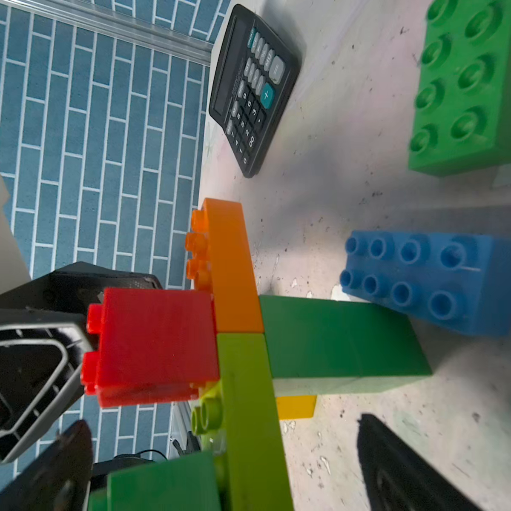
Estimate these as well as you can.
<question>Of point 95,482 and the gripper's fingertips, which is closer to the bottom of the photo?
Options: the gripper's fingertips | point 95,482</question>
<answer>point 95,482</answer>
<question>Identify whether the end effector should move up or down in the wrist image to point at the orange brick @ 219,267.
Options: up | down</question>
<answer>up</answer>
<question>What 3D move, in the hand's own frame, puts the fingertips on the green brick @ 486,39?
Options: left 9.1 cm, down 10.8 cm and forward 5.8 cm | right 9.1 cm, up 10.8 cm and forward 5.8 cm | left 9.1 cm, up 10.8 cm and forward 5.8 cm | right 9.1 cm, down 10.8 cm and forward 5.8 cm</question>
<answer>right 9.1 cm, up 10.8 cm and forward 5.8 cm</answer>
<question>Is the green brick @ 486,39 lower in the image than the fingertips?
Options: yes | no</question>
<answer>no</answer>
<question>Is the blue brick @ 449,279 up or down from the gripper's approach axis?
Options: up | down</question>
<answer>up</answer>
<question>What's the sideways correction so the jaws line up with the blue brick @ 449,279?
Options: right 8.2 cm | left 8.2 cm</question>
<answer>right 8.2 cm</answer>
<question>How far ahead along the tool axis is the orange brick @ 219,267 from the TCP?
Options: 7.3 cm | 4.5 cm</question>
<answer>4.5 cm</answer>
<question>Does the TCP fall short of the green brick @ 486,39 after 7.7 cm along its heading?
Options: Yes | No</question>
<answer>No</answer>
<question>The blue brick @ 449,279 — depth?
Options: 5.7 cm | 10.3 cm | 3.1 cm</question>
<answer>10.3 cm</answer>
